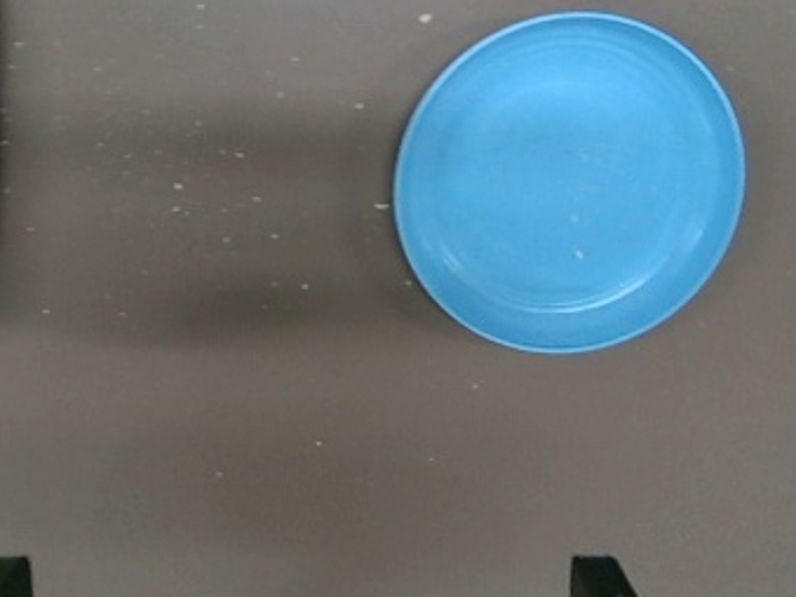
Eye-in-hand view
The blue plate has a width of 20 cm.
